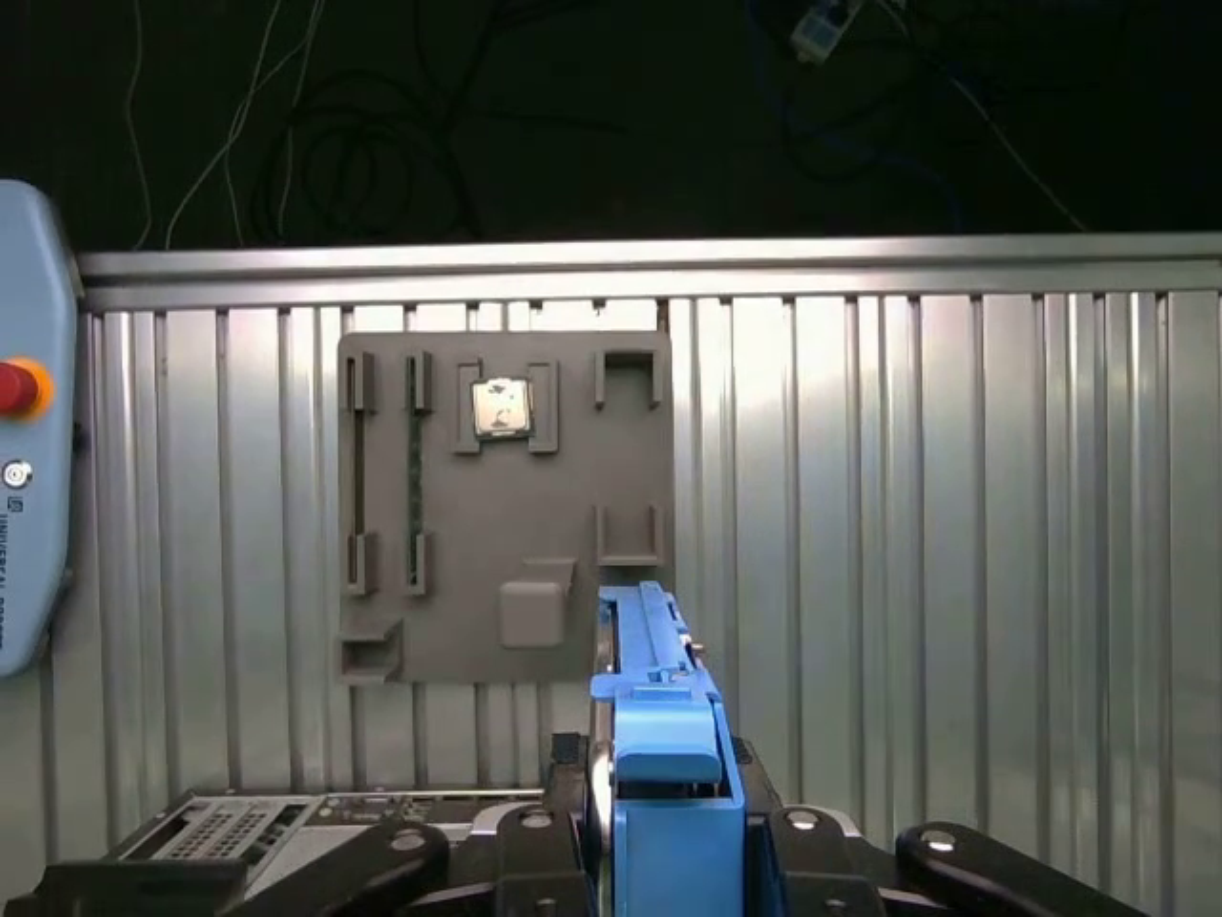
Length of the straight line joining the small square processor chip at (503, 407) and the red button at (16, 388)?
273 millimetres.
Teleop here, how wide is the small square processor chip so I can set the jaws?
34 millimetres.
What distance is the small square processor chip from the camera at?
454 millimetres.
